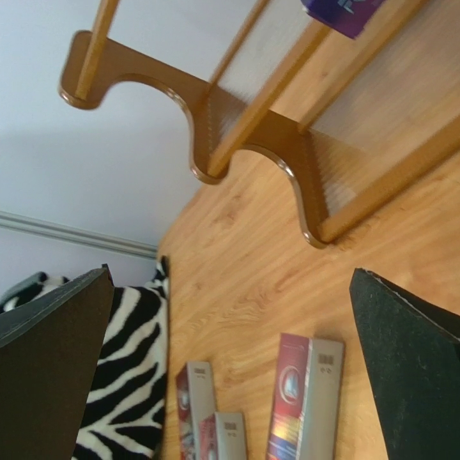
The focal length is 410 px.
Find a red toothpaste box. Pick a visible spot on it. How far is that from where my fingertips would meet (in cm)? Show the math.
Where the fingertips would meet: at (229, 276), depth ≈ 14.9 cm
Red toothpaste box: at (308, 363), depth ≈ 38.7 cm
Ahead = object depth − fingertip depth = 38.7 − 14.9 = 23.8 cm
Right of the fingertips ≈ 7.4 cm
Down from the fingertips ≈ 11.0 cm
Distance = √(ahead² + right² + down²) = √(23.8² + 7.4² + 11.0²) = 27.2 cm
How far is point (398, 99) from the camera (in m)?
0.416
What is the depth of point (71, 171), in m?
0.870
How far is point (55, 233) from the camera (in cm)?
105.1
